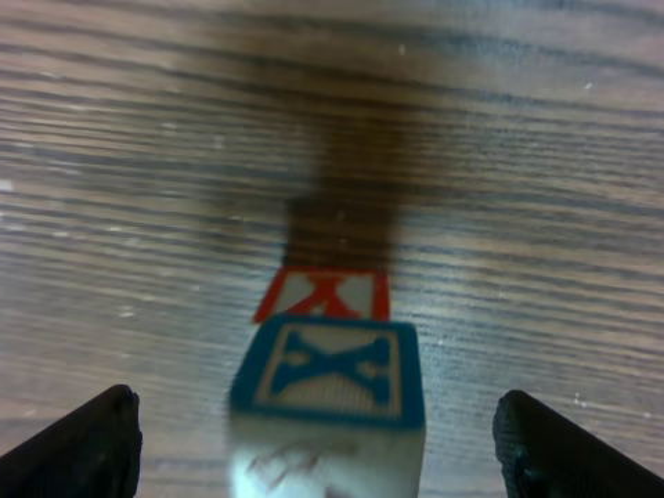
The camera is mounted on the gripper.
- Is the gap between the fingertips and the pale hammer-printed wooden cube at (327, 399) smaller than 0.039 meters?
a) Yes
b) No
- a
